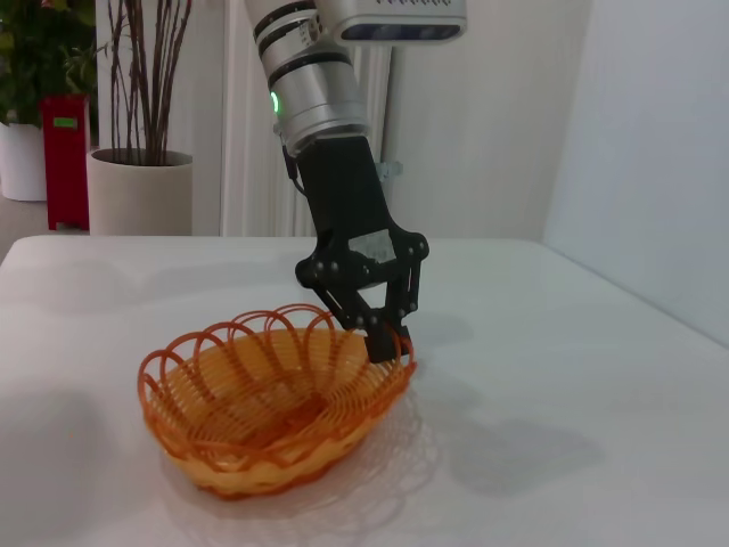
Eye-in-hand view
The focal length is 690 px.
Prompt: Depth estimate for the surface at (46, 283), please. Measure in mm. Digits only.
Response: 606

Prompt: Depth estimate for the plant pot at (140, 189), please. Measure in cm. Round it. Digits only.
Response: 221

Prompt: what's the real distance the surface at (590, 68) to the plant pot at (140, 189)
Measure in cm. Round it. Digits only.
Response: 172

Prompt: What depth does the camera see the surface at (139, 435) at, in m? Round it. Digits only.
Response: 0.40

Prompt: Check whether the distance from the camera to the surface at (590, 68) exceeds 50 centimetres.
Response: yes

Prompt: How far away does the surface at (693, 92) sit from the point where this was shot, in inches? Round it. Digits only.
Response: 25

